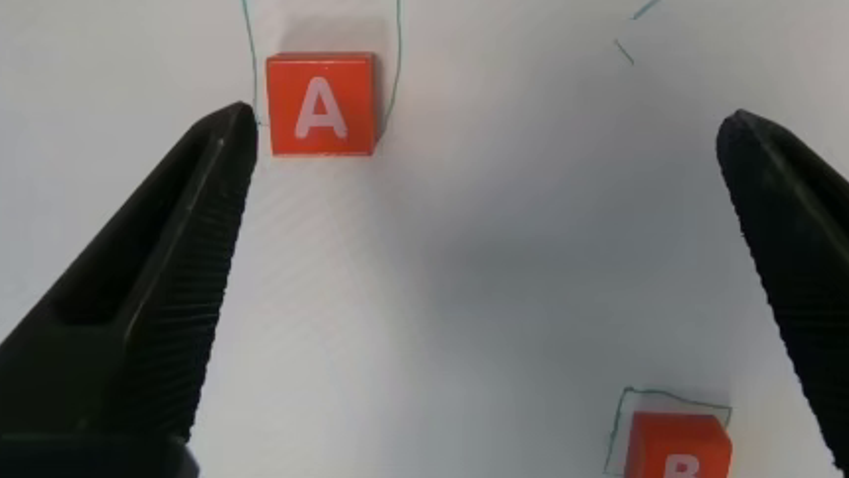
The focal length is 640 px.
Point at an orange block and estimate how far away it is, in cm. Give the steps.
Position in the image: (678, 443)
Edge pixels: (628, 455), (729, 455)
Apparent span = 729 - 628 = 101 px
Physical span ~ 3.3 cm
Depth = focal length * physical span / apparent span = 640 * 3.3 / 101 = 20.9 cm
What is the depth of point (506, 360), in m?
0.222
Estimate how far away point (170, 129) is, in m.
0.203
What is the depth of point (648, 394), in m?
0.224
